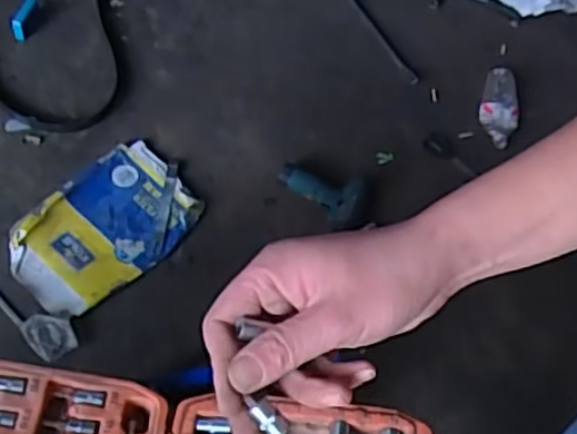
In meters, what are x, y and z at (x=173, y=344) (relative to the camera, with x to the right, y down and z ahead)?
(-0.193, 0.215, 1.260)

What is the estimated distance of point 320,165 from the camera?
1.468m

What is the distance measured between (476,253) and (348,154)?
114.2 cm

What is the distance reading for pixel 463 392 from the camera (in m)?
1.290

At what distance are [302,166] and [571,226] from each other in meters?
1.105

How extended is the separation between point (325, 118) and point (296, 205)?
221 millimetres

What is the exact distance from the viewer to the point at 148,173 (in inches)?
54.81

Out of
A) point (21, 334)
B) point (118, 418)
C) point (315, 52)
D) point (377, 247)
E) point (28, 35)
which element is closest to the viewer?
point (377, 247)

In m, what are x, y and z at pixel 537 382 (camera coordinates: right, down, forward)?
(0.448, 0.297, 1.308)

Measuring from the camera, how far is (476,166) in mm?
1548

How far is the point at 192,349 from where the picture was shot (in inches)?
49.59

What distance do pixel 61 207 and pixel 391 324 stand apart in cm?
109.7

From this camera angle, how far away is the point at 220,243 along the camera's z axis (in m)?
1.373

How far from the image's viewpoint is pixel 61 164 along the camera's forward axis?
1385 mm

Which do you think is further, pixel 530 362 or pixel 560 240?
pixel 530 362

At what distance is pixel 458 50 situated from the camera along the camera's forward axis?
1.702 meters

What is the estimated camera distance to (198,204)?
4.546ft

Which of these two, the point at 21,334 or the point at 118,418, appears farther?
the point at 21,334

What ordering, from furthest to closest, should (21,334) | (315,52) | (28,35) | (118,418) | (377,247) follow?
(315,52) → (28,35) → (21,334) → (118,418) → (377,247)

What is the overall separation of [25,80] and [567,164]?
1268mm

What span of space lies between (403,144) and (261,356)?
1.251 metres

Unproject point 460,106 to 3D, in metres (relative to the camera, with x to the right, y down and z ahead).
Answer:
(0.384, -0.246, 1.611)

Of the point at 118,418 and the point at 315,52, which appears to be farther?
the point at 315,52
